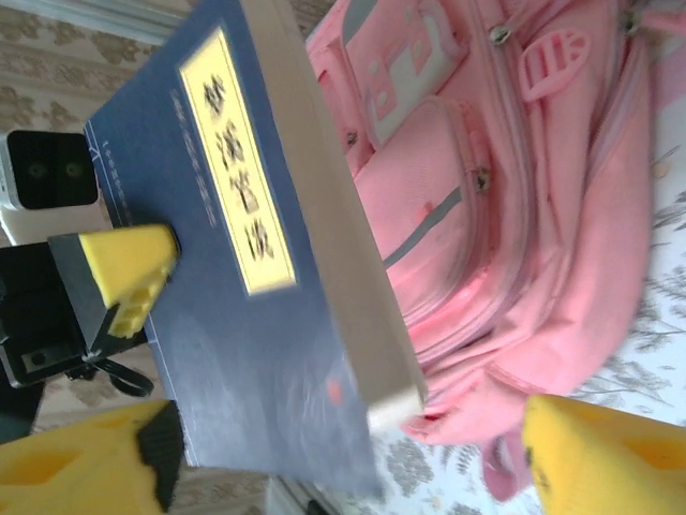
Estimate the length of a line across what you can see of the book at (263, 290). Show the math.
Physical size ≈ 17.6 cm
Edges: (178, 30), (327, 485)
Apparent size = √((327 − 178)² + (485 − 30)²) = 479 px
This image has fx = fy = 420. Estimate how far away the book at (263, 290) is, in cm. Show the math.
Distance = focal length × physical size / apparent size = 420 × 17.6 / 479 = 15.4 cm
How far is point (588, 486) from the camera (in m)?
0.070
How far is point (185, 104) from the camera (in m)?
0.161
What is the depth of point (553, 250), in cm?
22.0
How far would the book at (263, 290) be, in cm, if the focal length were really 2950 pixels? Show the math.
Distance = focal length × physical size / apparent size = 2950 × 17.6 / 479 = 108.4 cm
